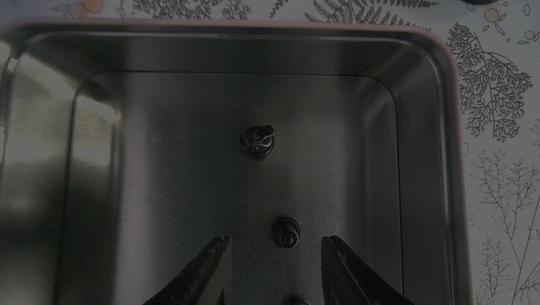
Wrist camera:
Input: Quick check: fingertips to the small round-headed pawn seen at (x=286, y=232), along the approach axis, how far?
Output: 4.0 centimetres
